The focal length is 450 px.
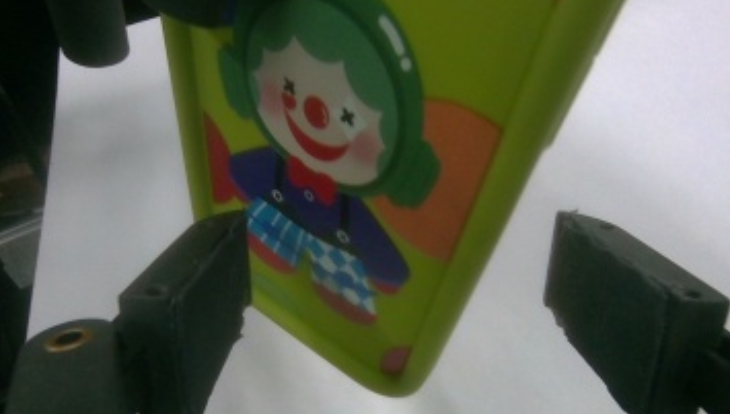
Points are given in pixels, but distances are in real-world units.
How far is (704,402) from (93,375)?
0.10 m

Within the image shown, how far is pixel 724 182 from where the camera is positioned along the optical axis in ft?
0.71

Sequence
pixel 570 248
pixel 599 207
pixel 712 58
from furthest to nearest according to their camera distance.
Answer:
pixel 712 58, pixel 599 207, pixel 570 248

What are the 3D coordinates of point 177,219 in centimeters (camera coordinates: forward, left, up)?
(25.2, 10.6, -0.7)

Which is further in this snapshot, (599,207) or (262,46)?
(599,207)

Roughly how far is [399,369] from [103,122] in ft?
1.07

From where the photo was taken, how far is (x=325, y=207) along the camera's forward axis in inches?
2.88

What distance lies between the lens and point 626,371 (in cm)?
8.7

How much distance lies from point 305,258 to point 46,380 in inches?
1.72

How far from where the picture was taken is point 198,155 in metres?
0.10

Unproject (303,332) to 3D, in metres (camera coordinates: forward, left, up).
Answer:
(0.118, 0.016, -0.033)

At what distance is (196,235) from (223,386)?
11.2 centimetres

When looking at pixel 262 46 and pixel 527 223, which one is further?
pixel 527 223

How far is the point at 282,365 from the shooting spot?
0.608ft

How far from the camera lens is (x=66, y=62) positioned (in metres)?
0.41

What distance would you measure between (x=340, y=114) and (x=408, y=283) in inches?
1.11

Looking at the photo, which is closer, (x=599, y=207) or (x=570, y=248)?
(x=570, y=248)

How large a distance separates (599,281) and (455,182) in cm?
5.8

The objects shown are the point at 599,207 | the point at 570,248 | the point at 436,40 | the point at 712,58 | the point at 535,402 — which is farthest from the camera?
the point at 712,58

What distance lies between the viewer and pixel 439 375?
0.17 meters

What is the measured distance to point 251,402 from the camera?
17.6 cm

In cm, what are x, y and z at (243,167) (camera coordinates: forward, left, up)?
(8.2, 2.2, 0.7)

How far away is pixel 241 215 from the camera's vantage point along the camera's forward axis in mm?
92
